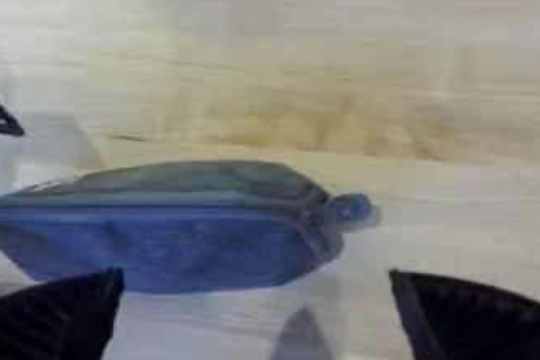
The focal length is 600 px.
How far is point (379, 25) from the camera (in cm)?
44.4
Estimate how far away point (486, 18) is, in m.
0.427
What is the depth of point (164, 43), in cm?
48.1
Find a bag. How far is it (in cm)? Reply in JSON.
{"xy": [163, 240], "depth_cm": 36.2}
